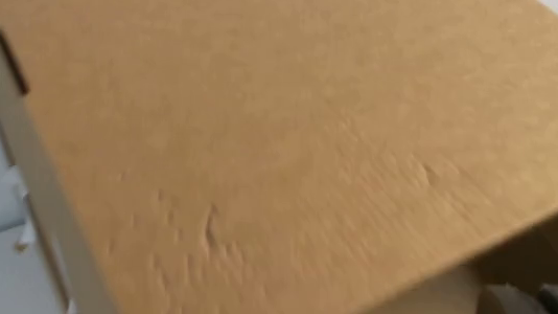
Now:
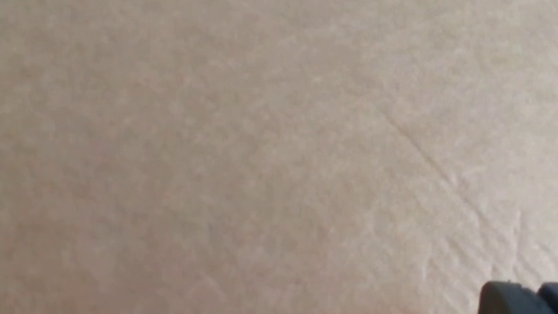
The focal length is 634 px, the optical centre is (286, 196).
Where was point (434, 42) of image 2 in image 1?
[370, 56]
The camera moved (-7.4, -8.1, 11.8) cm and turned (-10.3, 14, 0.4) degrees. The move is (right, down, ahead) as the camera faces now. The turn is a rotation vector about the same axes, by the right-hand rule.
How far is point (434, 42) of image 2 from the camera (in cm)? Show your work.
Same point in image 1: (370, 56)
Lens distortion: small
With the camera's turn undone = (370, 56) rotated by (10.3, -14, -0.4) degrees = (213, -70)
Disparity in x = 213 - 434 = -221 px
Pixels from centre = 213 - 286 = -73 px
Depth = (focal length * move right - pixels from centre * move ahead) / disparity = (634 * (-7.4) - (-73) * 11.8) / (-221) = (-4691.6 - (-861.4)) / (-221) = -3830.2 / (-221) = 17.3 cm
